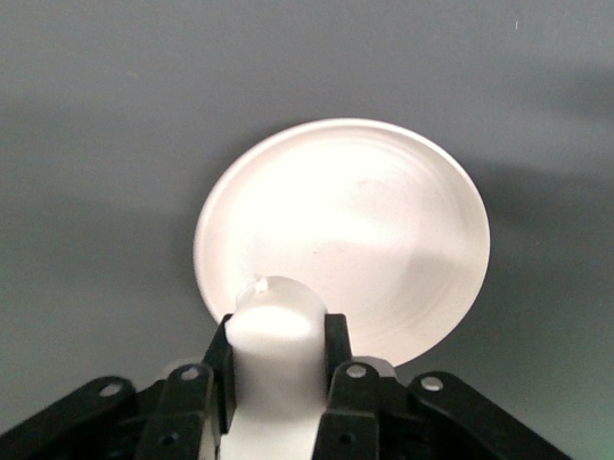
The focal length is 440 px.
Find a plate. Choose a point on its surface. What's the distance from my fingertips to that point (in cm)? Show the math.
Where the fingertips would meet: at (285, 358), depth ≈ 16.4 cm
Plate: at (351, 208), depth ≈ 30.3 cm
Ahead = object depth - fingertip depth = 30.3 - 16.4 = 13.9 cm
Right of the fingertips ≈ 3.6 cm
Down from the fingertips ≈ -5.0 cm
Distance = √(ahead² + right² + down²) = √(13.9² + 3.6² + (-5.0)²) = 15.2 cm
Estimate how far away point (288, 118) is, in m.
0.288
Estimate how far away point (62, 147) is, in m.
0.291
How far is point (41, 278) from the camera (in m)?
0.327
